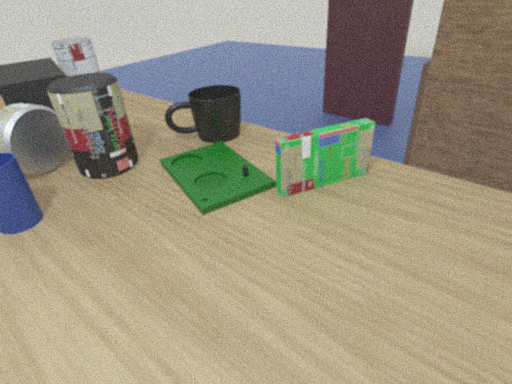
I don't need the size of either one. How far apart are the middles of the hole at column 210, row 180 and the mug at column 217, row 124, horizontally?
approx. 0.148 m

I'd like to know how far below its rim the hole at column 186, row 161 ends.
approx. 0.005 m

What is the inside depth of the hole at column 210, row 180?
approx. 0.003 m

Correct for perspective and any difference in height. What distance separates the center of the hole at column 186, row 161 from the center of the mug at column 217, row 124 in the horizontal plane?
approx. 0.103 m

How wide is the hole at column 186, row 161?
approx. 0.039 m

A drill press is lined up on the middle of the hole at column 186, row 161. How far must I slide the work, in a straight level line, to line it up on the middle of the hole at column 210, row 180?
approx. 0.061 m

